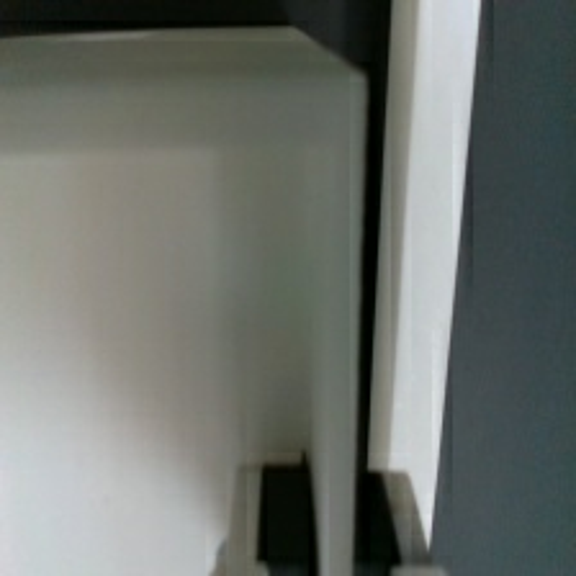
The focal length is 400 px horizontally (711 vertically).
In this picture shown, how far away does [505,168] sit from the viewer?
0.572 ft

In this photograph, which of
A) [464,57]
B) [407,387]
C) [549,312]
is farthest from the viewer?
[549,312]

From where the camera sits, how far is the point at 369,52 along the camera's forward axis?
0.525 ft

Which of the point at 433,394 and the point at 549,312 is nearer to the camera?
the point at 433,394

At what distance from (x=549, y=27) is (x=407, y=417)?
105 mm

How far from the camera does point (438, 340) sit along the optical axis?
0.159 meters

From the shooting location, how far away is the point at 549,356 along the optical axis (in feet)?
0.638

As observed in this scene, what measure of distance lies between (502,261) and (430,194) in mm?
57

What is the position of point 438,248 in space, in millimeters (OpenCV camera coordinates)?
(55, -7, 152)

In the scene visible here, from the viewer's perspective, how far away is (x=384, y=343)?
0.572 ft

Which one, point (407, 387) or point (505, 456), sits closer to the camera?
point (407, 387)

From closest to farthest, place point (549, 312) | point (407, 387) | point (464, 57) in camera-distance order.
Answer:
point (464, 57) < point (407, 387) < point (549, 312)

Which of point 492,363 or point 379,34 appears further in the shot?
point 492,363

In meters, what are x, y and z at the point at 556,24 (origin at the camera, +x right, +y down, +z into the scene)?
(0.107, -0.059, 0.164)

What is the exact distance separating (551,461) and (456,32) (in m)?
0.141

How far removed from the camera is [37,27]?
15.0 cm

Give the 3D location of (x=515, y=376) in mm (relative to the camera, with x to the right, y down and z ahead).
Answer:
(107, 25, 195)

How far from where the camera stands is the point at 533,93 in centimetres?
16.9

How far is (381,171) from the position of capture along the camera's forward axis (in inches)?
6.53

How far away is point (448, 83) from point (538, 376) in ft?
0.347

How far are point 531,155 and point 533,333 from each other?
0.048 metres

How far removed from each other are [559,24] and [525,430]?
107 millimetres

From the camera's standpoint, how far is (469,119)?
14.4 centimetres
